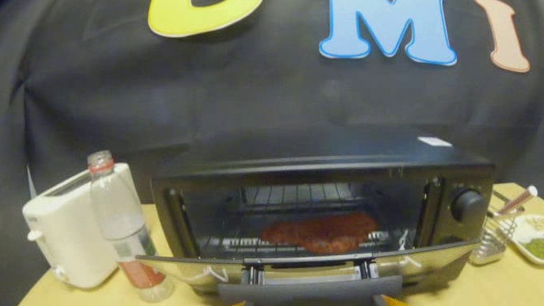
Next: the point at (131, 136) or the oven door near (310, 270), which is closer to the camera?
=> The oven door near (310, 270).
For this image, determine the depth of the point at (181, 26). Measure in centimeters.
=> 52.8 cm.
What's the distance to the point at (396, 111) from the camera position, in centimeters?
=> 55.0 cm.
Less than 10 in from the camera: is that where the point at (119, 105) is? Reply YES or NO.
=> NO.
